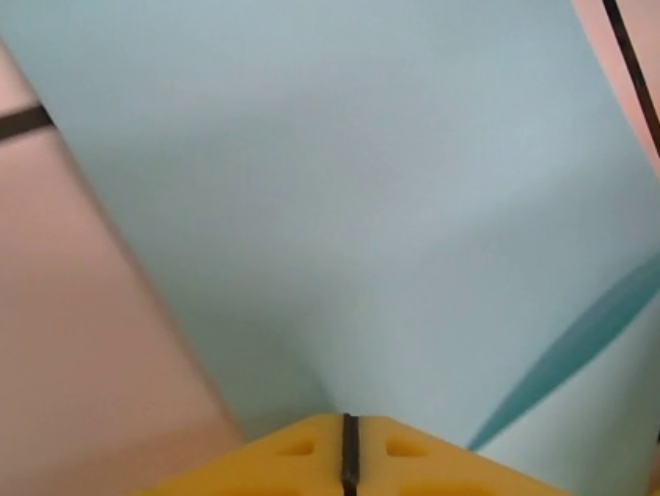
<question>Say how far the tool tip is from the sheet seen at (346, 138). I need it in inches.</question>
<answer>2.0</answer>
